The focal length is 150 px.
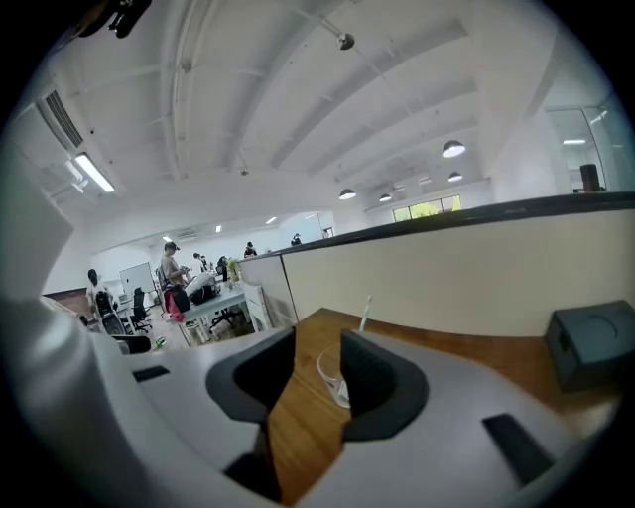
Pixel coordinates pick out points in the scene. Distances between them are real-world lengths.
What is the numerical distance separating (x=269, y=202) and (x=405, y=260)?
4.477 m

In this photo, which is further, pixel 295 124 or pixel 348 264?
pixel 295 124

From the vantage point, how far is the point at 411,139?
324.6cm

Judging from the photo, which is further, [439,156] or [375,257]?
[439,156]

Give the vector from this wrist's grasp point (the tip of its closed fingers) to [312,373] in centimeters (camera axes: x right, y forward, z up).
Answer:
(-1.0, 18.6, -22.2)

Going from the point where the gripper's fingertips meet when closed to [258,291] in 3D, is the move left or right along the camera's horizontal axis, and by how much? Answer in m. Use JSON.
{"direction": "left", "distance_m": 0.332}

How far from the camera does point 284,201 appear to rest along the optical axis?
4.425m

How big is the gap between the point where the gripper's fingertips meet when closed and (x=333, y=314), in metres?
0.487

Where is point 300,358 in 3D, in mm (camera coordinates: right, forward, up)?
(-52, 350, -277)

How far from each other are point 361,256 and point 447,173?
6.350 meters

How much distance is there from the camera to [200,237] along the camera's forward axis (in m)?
4.516

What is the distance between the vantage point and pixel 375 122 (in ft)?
9.264

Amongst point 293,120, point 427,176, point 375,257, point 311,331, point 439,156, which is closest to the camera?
point 375,257

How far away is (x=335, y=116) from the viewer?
260.2 centimetres

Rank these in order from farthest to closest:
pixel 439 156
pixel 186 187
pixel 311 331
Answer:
pixel 439 156, pixel 186 187, pixel 311 331

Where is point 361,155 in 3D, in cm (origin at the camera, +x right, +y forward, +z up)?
(130.2, 404.9, 307.9)

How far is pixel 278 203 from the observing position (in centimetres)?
432.7

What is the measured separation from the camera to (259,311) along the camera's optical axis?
82.6cm

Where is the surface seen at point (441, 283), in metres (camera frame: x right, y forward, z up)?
(0.277, 0.283, -0.065)

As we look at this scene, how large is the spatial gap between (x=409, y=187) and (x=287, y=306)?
6.021 metres

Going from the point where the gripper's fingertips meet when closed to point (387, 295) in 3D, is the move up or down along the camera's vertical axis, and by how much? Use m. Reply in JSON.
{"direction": "down", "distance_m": 0.062}

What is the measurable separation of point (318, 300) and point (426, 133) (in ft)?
16.782

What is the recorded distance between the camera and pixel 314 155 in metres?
3.936

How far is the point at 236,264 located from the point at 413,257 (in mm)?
1967

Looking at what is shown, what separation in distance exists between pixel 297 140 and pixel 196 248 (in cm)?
480.9

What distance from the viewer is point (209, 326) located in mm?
2069

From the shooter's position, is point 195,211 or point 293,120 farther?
point 195,211
